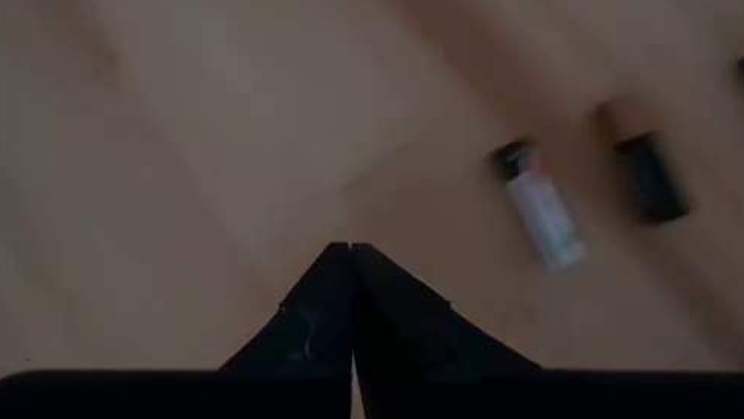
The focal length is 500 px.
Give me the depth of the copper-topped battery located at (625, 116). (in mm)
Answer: Looking through the camera, the copper-topped battery located at (625, 116) is about 184 millimeters away.
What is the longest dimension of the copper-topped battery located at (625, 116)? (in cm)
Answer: The object referred to as the copper-topped battery located at (625, 116) is roughly 4.9 centimeters long.
